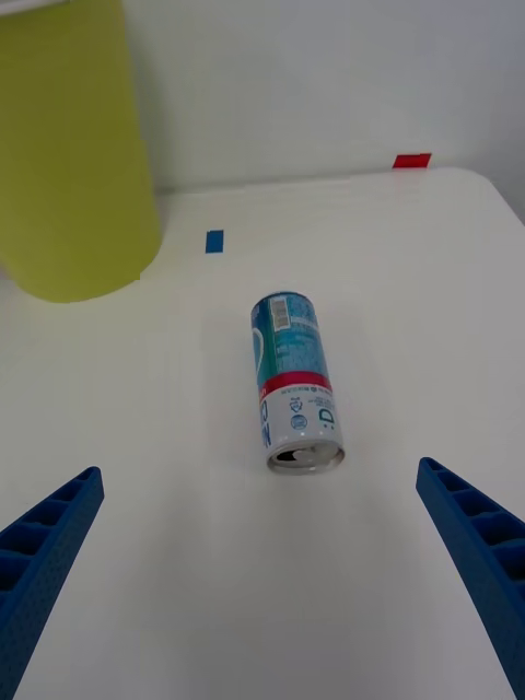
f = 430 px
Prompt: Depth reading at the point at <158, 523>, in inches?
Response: Approx. 11 inches

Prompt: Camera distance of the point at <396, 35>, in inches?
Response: Approx. 16 inches

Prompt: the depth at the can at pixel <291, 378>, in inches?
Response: Approx. 11 inches

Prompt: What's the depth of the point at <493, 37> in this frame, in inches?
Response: Approx. 17 inches

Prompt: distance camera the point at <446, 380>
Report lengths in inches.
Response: Approx. 13 inches

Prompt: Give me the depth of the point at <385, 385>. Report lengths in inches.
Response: Approx. 13 inches

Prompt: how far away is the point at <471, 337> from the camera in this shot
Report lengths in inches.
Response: Approx. 14 inches

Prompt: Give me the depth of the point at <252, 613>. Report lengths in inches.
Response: Approx. 10 inches

